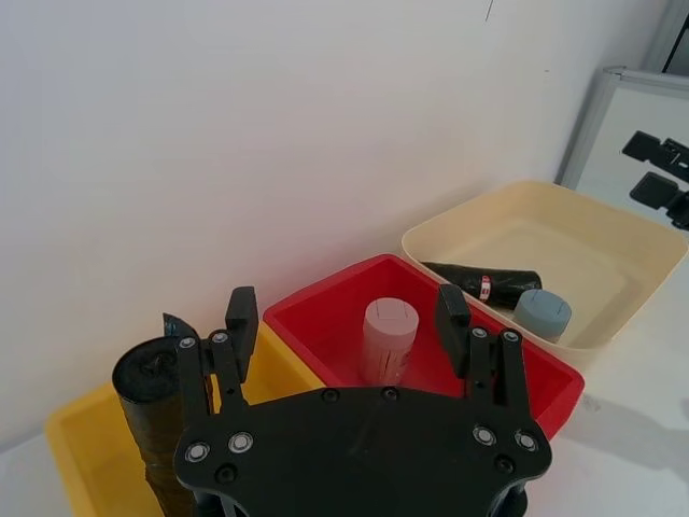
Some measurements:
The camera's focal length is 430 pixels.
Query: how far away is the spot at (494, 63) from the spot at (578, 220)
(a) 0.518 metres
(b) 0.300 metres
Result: (b) 0.300 metres
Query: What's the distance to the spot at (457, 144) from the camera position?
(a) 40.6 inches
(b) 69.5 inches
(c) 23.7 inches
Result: (c) 23.7 inches
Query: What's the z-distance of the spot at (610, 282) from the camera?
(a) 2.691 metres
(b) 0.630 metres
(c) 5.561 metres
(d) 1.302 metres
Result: (b) 0.630 metres
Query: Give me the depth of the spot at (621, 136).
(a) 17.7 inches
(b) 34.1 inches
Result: (b) 34.1 inches
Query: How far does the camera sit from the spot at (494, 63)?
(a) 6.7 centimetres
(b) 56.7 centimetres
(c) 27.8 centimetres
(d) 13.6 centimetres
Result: (b) 56.7 centimetres
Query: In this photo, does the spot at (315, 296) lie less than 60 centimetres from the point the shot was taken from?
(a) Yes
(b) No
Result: (a) Yes
